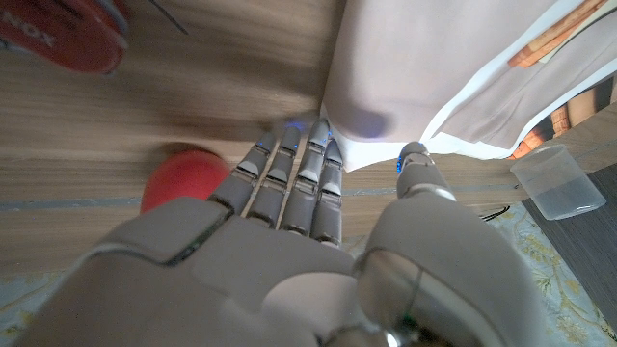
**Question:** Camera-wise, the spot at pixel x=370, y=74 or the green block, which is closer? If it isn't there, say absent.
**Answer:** absent

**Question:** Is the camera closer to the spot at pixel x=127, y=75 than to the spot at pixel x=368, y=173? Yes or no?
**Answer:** Yes

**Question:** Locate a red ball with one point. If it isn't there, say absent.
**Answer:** x=183, y=178

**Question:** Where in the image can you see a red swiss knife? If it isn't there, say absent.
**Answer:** x=58, y=34

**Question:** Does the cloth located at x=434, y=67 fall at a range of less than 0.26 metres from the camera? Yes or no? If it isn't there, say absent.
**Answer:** Yes

